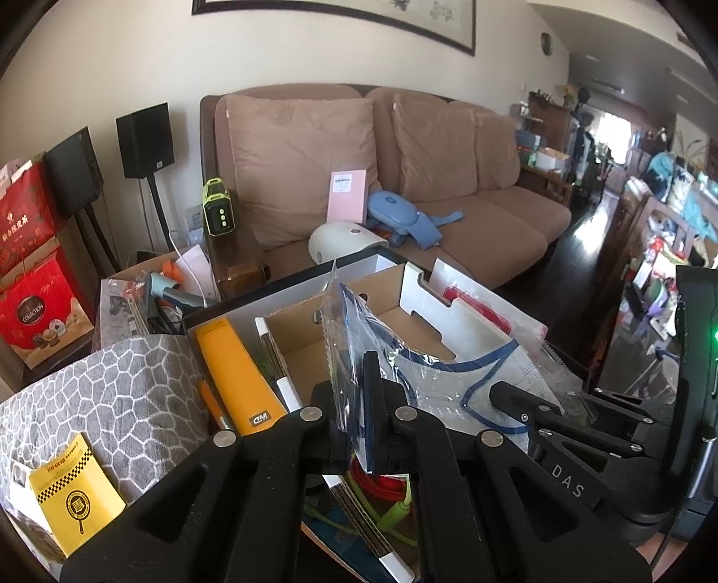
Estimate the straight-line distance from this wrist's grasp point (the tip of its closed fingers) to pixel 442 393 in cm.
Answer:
7.6

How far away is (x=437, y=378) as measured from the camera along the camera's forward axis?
6.95 inches

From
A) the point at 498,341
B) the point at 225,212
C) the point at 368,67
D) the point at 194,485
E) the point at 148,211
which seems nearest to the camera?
the point at 194,485

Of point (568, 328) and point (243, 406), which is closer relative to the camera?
point (243, 406)

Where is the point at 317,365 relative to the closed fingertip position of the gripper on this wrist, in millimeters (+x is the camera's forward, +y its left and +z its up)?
(153, 42, -46)

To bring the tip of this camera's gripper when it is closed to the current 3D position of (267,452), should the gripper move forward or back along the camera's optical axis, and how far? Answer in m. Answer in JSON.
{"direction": "back", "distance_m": 0.069}

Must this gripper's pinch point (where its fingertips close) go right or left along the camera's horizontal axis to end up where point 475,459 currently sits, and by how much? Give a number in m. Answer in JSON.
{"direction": "right", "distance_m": 0.035}

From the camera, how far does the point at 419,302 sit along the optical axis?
1.027ft

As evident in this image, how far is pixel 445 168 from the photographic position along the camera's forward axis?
117.5 centimetres

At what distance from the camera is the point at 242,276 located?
439mm

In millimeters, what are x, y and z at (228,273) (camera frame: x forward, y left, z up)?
(438, 219, 26)

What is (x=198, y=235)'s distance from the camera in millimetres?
777

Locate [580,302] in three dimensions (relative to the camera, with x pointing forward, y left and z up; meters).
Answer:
(1.444, -1.527, -0.090)

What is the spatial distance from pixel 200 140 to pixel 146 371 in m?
0.937

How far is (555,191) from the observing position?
4.867 ft

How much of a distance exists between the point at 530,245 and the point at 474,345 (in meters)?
0.990

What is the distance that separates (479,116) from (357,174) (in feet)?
3.282

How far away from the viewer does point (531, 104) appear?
1.861 meters

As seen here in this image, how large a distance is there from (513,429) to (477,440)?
10.3 centimetres

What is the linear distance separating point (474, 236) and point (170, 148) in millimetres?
1114

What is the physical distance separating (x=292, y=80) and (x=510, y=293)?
1599 millimetres

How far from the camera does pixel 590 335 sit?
1222 mm

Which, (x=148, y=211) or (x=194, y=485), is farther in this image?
(x=148, y=211)

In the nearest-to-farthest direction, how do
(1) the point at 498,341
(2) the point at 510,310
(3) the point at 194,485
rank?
(3) the point at 194,485 < (1) the point at 498,341 < (2) the point at 510,310

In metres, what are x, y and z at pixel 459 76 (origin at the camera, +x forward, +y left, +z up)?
(1.315, -0.665, 1.383)

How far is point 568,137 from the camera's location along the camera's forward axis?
1840 mm

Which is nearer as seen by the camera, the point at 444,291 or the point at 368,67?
the point at 444,291
